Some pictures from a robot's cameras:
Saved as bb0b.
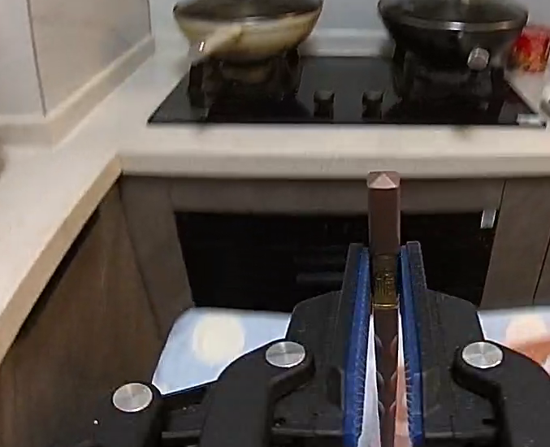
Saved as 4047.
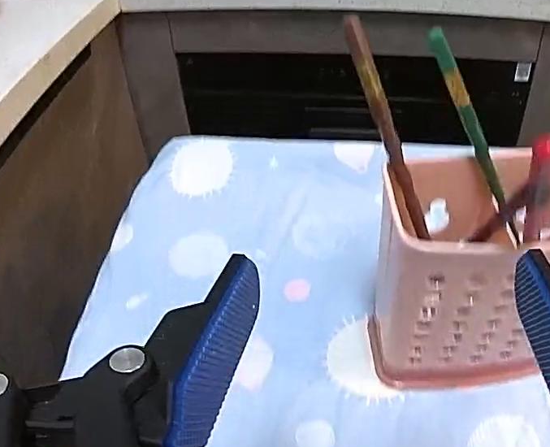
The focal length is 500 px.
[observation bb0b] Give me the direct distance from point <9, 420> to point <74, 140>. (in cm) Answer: Roughly 52.7 cm.
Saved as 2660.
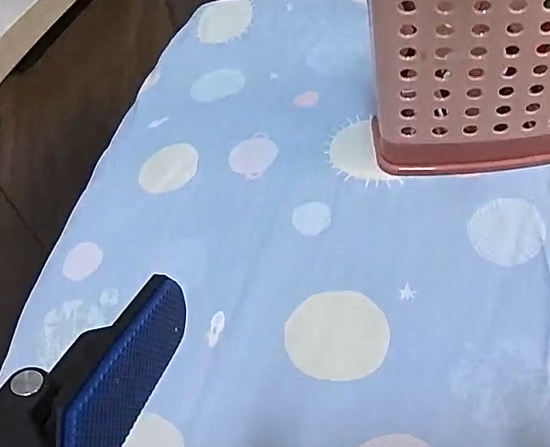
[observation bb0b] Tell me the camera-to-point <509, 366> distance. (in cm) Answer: Roughly 7.4 cm.
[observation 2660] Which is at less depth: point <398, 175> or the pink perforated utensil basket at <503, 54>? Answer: The pink perforated utensil basket at <503, 54>.
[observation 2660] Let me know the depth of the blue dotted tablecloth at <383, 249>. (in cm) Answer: Roughly 27.8 cm.
